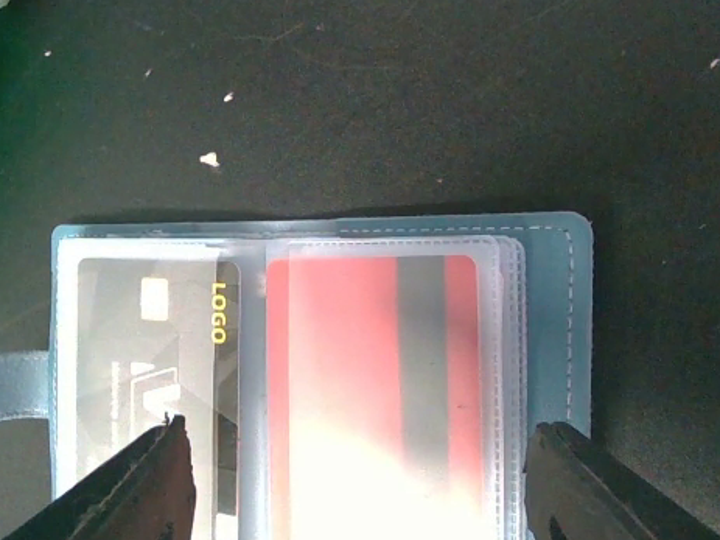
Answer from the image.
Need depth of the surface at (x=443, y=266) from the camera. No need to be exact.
13 centimetres.
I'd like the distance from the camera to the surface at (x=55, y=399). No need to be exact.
18 centimetres.
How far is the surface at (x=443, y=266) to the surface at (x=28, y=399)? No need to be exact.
14 centimetres.
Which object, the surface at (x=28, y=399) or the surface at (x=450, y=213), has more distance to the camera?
The surface at (x=28, y=399).
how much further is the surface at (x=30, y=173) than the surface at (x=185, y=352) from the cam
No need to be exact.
5 centimetres.
